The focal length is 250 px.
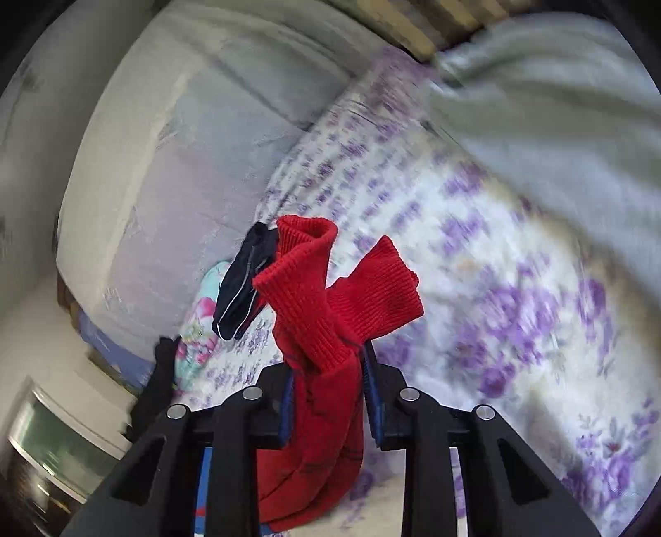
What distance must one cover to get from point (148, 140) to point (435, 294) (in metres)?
1.111

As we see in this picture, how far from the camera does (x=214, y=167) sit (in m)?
0.770

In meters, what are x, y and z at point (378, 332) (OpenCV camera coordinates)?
(0.022, 0.024, 0.116)

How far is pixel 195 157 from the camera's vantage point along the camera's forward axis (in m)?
0.749

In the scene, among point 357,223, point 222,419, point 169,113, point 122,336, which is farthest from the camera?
point 122,336

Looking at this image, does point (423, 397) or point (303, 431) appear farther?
point (303, 431)

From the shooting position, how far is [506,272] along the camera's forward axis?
0.116 meters

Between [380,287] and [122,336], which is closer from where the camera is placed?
[380,287]

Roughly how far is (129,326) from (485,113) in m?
1.587

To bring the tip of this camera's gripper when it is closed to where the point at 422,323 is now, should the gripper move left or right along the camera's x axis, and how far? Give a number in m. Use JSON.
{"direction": "right", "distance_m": 0.057}

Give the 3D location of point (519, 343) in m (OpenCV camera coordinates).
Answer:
(0.086, 0.028, 0.090)

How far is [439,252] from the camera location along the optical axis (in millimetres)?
179

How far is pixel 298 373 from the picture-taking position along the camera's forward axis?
94mm

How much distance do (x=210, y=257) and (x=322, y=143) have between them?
0.639 metres

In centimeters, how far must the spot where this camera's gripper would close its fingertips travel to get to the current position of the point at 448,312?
7.3

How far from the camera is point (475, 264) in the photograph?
14.0 centimetres

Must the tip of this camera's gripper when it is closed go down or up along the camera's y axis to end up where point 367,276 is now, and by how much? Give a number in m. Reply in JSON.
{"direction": "up", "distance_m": 0.039}

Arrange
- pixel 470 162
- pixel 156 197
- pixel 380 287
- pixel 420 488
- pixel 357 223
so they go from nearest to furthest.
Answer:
pixel 420 488, pixel 380 287, pixel 470 162, pixel 357 223, pixel 156 197

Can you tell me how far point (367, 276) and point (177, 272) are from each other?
1.102 m

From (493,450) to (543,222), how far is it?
4.92 inches

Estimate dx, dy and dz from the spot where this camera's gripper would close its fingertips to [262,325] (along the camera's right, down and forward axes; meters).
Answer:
(-0.127, 0.045, 0.321)

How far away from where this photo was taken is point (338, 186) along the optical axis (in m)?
0.619

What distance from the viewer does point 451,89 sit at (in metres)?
0.204

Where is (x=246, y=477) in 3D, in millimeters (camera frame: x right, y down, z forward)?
(-19, 44, 42)

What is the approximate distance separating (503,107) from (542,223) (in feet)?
0.401

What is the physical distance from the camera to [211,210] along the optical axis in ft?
2.845

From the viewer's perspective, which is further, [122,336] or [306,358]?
[122,336]
